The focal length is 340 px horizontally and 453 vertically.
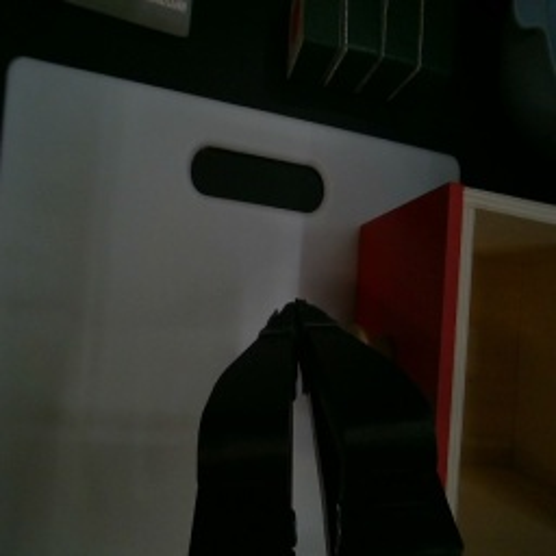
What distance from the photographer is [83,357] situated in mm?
215

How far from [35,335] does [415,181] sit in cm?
27.7

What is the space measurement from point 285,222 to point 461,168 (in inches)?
5.97

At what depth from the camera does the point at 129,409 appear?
0.718 ft

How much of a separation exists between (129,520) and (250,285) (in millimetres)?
137

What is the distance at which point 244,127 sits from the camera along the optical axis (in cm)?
24.0

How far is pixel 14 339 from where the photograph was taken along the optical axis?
208mm

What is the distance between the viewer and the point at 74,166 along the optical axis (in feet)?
0.719

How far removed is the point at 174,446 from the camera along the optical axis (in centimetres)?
22.3

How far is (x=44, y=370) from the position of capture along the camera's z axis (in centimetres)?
21.1

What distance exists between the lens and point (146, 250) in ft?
0.739

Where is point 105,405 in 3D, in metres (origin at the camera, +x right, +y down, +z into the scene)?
(-0.109, 0.061, 0.216)

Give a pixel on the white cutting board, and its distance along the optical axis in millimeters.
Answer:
(131, 348), 221 millimeters

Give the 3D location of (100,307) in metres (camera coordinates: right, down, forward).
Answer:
(-0.113, 0.014, 0.218)

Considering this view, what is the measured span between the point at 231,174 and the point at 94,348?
0.125 meters
